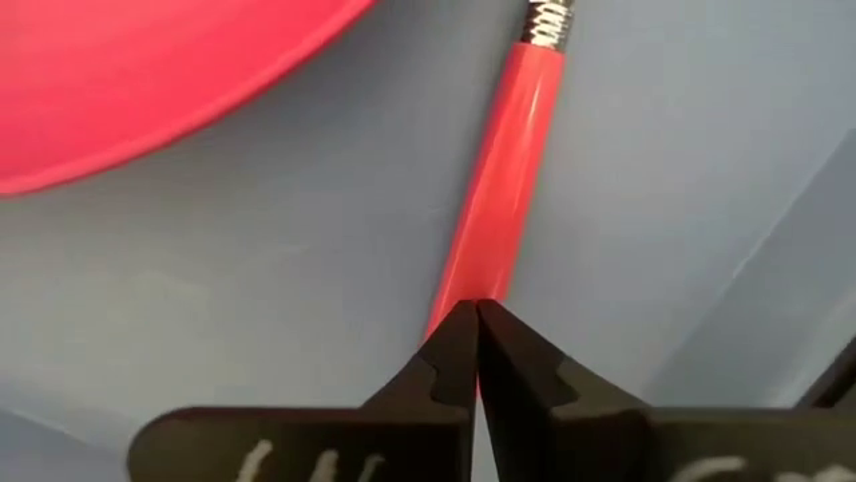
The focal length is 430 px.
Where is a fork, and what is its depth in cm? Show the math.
Position in the image: (498, 198)
Edges: (476, 162), (535, 180)
Span in the image = sqrt((535 - 476)^2 + (180 - 162)^2) = 62 px
Physical span ≈ 1.4 cm
Depth = focal length * physical span / span in the image = 430 * 1.4 / 62 = 9.7 cm
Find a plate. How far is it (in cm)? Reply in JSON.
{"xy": [147, 81], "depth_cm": 9.0}
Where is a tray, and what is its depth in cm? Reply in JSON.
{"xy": [268, 268], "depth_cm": 10.4}
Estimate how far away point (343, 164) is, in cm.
9.9
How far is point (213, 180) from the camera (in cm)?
9.7
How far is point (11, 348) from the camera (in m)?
0.10
